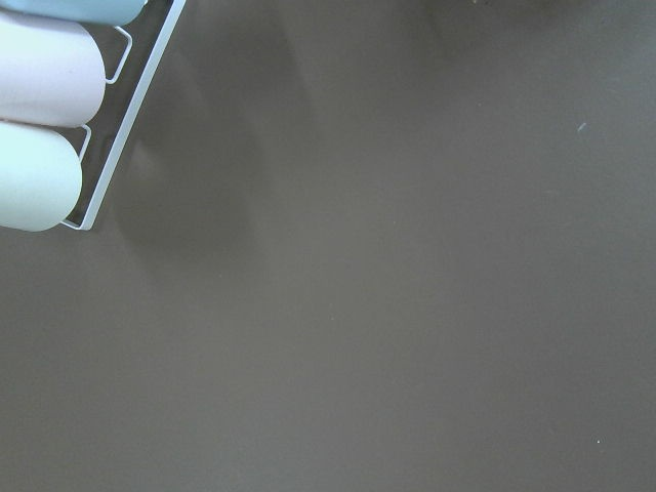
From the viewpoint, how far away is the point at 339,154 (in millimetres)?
400

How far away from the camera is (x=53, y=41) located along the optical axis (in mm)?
306

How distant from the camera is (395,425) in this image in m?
0.395

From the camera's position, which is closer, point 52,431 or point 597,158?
point 597,158

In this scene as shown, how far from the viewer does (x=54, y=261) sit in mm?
429

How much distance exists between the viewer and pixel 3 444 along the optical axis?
435 mm

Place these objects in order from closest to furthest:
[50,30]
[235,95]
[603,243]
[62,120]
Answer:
[50,30] → [62,120] → [603,243] → [235,95]

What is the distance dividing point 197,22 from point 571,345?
41.3cm

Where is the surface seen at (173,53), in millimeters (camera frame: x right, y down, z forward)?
(-135, -170, 416)

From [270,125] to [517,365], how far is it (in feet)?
0.932

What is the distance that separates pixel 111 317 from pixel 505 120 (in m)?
0.376

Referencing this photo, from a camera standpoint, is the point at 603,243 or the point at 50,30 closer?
the point at 50,30

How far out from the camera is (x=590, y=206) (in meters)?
0.377

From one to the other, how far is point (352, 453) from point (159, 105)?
342 mm

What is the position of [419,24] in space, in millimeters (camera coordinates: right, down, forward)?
(75, -185, 392)

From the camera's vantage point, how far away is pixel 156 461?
0.418 meters

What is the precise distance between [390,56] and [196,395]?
33.1 cm

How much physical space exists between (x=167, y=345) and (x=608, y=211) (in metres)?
0.381

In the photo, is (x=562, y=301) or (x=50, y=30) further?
(x=562, y=301)

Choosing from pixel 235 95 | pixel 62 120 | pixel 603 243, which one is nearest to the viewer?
pixel 62 120

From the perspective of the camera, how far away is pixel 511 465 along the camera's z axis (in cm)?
38.4

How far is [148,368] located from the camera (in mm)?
419

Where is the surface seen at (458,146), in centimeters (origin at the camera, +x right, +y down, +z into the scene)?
(10.6, -8.4, 38.9)
